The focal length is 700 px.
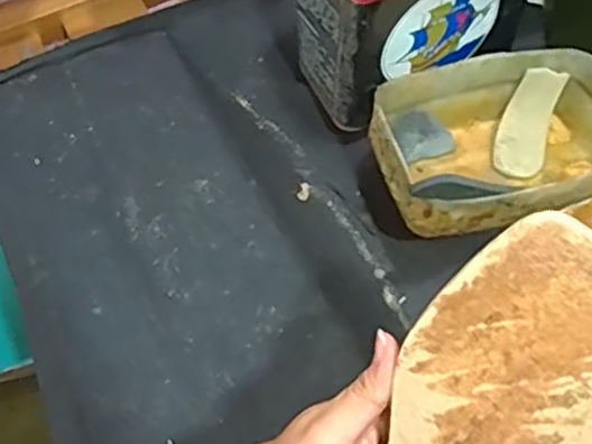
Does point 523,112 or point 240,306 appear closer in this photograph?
point 240,306

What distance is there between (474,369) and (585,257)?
60mm

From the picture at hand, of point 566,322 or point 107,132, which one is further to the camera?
point 107,132

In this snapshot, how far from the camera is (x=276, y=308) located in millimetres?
539

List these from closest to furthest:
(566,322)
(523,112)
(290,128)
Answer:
(566,322) → (523,112) → (290,128)

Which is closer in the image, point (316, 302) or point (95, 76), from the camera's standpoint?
point (316, 302)

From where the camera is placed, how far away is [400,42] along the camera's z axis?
1.836 ft

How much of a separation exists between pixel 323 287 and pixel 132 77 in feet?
0.92

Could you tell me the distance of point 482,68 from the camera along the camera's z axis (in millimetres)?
592

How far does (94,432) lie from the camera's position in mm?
471

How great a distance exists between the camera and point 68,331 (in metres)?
0.52

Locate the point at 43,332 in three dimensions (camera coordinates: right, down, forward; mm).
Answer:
(-191, 84, 514)

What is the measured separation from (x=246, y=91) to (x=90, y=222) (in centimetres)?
22.1

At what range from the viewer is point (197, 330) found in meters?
0.53

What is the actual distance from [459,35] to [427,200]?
0.16 meters

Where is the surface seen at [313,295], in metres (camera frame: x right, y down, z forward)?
(0.011, 0.055, 0.547)

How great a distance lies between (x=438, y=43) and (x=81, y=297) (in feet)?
1.15

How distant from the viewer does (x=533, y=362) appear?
0.963 ft

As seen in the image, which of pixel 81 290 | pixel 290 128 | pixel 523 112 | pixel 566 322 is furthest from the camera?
pixel 290 128

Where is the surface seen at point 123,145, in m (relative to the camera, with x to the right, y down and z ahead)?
(-0.157, -0.070, 0.625)

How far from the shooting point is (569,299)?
0.29 m

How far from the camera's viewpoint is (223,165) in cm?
61.1

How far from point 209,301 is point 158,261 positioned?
0.06m
